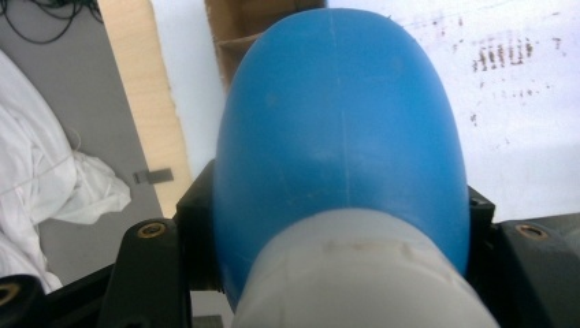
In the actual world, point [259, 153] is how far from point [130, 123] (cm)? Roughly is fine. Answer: 128 centimeters
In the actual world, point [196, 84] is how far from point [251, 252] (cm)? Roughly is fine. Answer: 40 centimeters
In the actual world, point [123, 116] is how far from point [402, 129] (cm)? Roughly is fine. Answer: 131 centimeters
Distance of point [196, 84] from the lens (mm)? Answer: 427 millimeters
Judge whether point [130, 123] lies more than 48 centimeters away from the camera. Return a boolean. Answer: true
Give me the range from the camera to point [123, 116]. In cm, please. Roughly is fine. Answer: 117 centimeters
